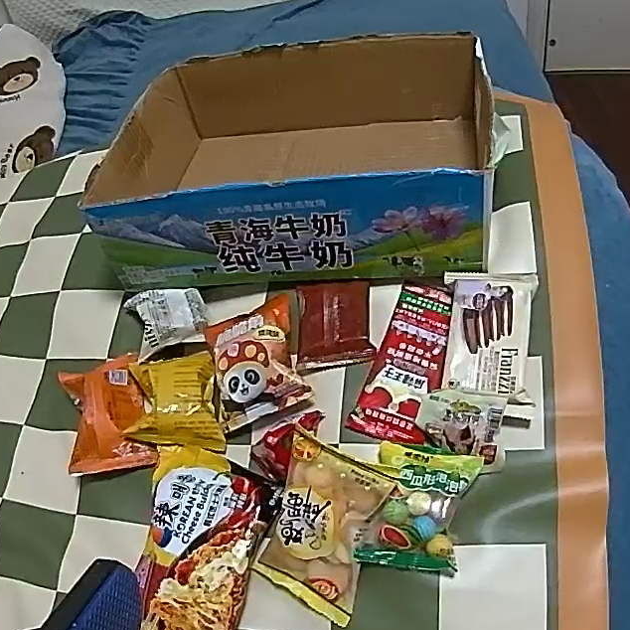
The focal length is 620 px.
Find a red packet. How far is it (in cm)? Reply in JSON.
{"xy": [407, 366], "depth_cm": 46.8}
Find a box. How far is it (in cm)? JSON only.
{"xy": [330, 160], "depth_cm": 60.4}
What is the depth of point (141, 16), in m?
1.511
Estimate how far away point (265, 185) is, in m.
0.411
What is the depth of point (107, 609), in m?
0.103
